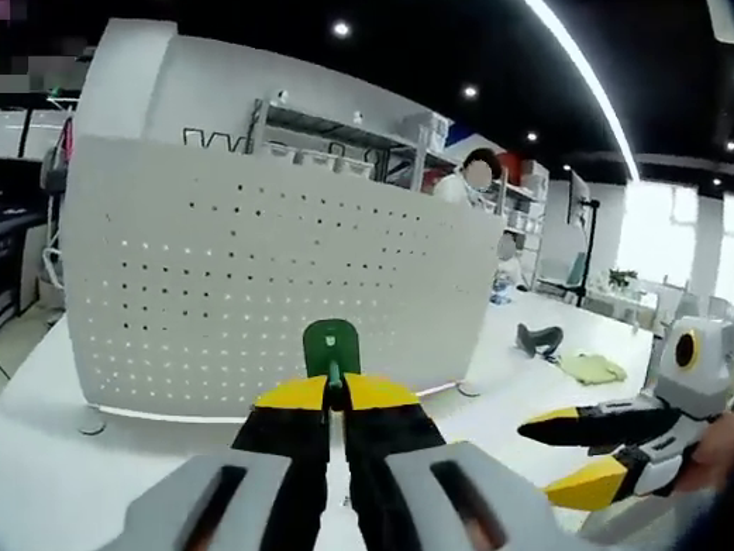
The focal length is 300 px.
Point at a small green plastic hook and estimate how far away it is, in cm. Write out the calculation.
Position in the image: (331, 351)
Edges: (303, 349), (358, 349)
Size in pixels = 358 - 303 = 55 px
Physical size: about 2.4 cm
Depth = focal length * physical size / size in pixels = 300 * 2.4 / 55 = 13.1 cm
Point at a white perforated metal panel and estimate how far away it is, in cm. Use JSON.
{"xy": [266, 272], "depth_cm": 35.4}
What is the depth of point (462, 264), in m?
0.49
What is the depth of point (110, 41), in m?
1.64
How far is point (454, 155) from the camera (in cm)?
368.8
